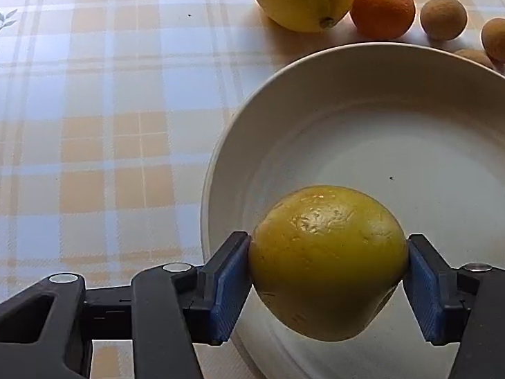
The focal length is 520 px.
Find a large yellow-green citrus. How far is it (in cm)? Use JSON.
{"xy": [326, 260], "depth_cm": 12.3}
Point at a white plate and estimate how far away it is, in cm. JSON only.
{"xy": [405, 125], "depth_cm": 25.4}
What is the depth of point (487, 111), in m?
0.264
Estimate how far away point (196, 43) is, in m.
0.261
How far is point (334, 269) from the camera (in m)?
0.122
